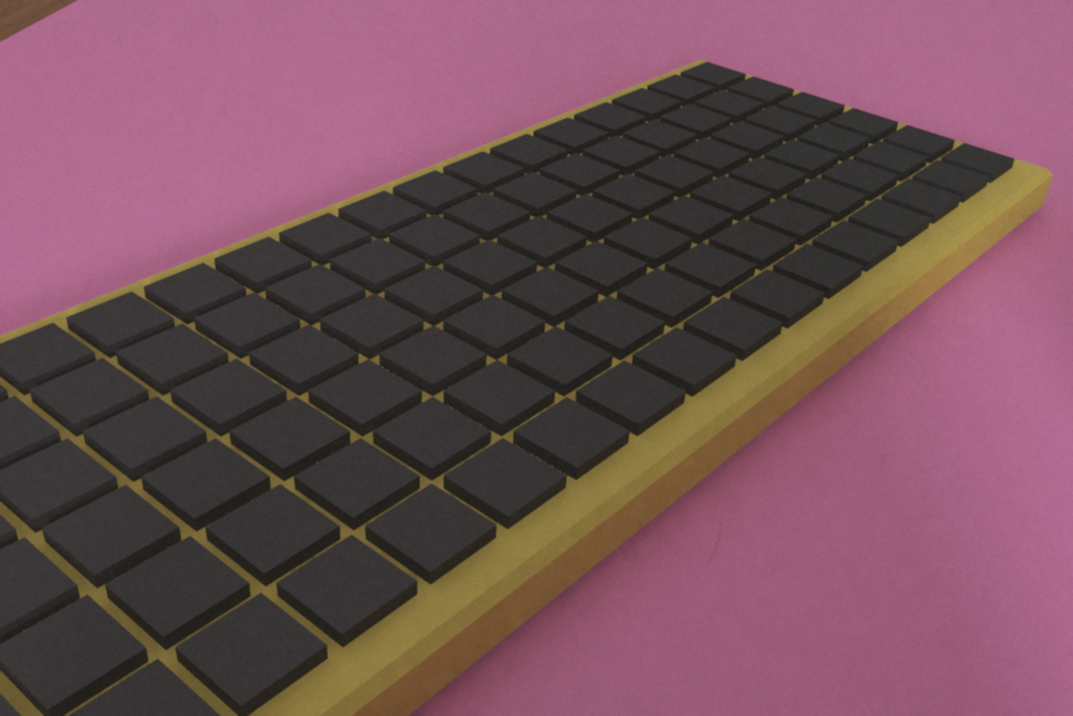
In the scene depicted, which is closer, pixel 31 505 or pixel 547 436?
pixel 31 505

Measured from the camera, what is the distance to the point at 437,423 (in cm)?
22.6

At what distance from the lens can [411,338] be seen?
251 millimetres

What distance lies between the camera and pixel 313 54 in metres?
0.443

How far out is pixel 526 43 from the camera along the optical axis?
18.39 inches

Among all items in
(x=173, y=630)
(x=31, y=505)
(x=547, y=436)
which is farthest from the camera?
(x=547, y=436)

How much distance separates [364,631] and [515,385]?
0.069 m

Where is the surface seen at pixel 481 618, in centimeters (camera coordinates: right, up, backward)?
(-0.9, -4.3, -19.2)

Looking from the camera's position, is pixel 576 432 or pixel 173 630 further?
pixel 576 432

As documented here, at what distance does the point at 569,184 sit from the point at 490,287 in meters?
0.062

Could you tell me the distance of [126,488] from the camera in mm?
206

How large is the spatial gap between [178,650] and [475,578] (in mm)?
49

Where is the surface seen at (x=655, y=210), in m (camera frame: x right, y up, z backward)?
(0.031, 0.039, -0.308)

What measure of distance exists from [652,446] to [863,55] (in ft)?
0.997

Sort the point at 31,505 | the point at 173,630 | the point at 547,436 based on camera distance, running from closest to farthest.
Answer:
the point at 173,630 → the point at 31,505 → the point at 547,436

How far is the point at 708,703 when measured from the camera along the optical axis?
194 millimetres

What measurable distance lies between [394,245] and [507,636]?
0.115 meters

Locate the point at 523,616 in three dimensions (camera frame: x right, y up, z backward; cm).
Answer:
(-0.2, -4.5, -20.3)

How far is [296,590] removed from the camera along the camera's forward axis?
0.187 metres

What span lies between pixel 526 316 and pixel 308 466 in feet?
0.216

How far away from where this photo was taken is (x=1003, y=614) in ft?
0.703

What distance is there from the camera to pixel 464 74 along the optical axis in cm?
43.4

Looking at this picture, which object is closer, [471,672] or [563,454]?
[471,672]
